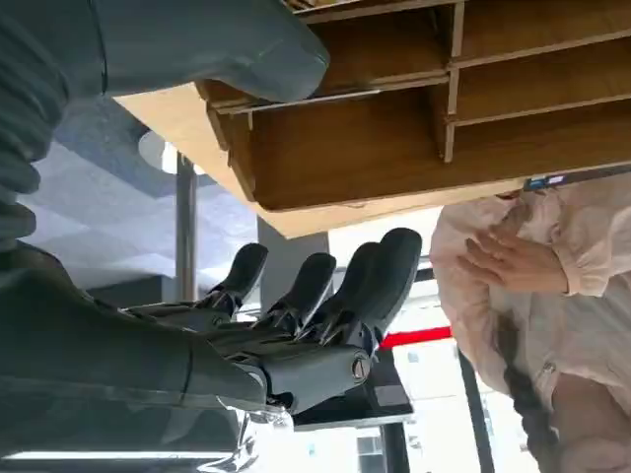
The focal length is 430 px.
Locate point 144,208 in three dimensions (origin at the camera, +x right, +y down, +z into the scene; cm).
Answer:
(-82.2, -13.5, 206.2)

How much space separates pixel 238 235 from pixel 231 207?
36.7cm

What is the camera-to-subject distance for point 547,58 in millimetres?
191

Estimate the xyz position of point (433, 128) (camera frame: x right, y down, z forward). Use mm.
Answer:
(59, -54, 213)

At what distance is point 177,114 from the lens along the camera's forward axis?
1.122 feet

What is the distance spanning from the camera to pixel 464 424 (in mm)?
3180

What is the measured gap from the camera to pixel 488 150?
0.679 feet

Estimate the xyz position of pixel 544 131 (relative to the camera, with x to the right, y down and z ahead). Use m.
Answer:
(0.112, -0.052, 0.206)

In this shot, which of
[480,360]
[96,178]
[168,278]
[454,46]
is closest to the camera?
[454,46]

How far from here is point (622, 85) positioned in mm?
181

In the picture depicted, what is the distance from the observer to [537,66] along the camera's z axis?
190 millimetres

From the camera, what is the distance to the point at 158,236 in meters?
2.416

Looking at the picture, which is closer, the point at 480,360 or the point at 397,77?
the point at 397,77

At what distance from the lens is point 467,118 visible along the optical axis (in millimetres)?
185

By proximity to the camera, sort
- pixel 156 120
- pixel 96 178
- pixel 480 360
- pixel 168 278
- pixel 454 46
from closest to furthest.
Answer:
1. pixel 454 46
2. pixel 156 120
3. pixel 480 360
4. pixel 96 178
5. pixel 168 278

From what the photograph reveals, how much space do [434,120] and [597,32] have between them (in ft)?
0.241

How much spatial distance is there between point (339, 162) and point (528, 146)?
9.2 centimetres

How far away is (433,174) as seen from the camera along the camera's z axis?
0.678 feet

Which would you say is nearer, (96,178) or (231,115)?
(231,115)

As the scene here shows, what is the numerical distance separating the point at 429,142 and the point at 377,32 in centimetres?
6.0

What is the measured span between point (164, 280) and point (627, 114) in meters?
3.217

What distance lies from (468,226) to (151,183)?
1426 mm

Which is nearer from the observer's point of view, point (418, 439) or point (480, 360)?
point (480, 360)
